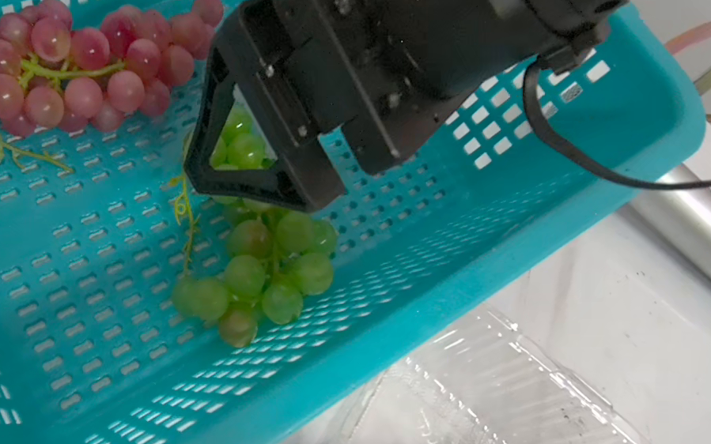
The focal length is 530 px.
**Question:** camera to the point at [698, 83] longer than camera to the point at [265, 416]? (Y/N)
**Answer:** Y.

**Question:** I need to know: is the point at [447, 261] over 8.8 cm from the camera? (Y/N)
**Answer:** Y.

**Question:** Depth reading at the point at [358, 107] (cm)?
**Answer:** 17.7 cm.

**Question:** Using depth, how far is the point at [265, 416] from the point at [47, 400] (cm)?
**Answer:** 12.1 cm.

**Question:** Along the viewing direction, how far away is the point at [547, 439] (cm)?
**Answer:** 31.7 cm.

